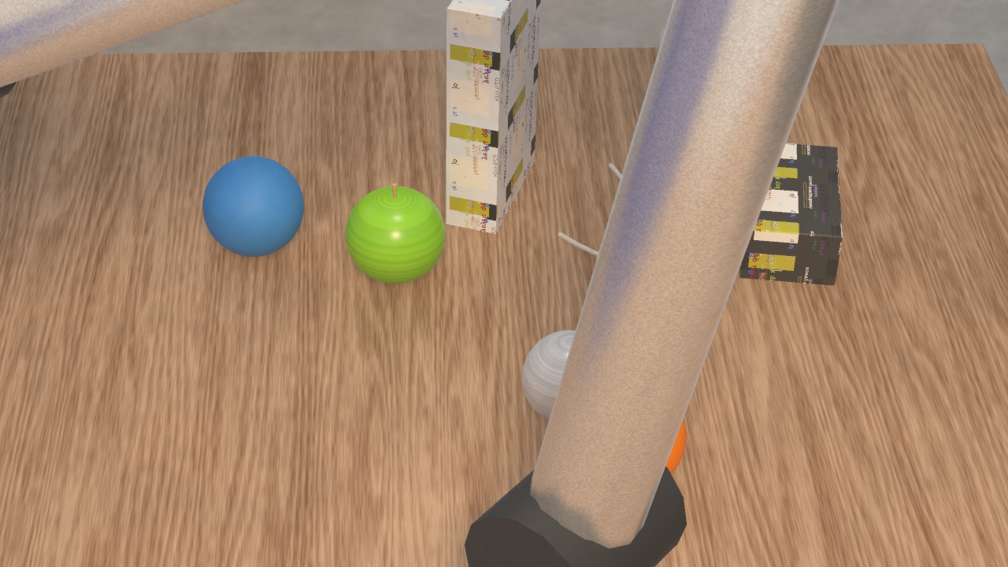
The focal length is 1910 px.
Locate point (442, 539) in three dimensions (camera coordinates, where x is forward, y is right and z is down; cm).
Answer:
(107.4, -3.5, 14.4)

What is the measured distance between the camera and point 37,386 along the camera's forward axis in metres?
1.169

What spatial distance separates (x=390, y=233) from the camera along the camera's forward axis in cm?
121.6

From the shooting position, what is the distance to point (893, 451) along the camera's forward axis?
1.139 metres

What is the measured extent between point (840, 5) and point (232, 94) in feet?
5.595

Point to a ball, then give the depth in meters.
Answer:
[253,206], 1.231 meters

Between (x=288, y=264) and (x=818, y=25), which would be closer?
(x=818, y=25)

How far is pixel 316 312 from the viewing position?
1.231 m

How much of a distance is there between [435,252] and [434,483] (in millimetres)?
185

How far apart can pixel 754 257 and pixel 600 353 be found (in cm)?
47.3

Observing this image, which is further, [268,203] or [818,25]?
[268,203]

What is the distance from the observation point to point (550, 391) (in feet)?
3.666

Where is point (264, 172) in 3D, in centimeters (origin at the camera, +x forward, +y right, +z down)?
(124.0, -15.6, -7.2)

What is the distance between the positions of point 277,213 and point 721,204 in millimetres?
558

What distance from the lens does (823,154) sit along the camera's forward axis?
1.313 m

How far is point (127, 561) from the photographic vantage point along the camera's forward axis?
1056 millimetres

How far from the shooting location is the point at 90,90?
4.701 feet

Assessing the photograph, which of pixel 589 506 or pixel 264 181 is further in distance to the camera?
pixel 264 181
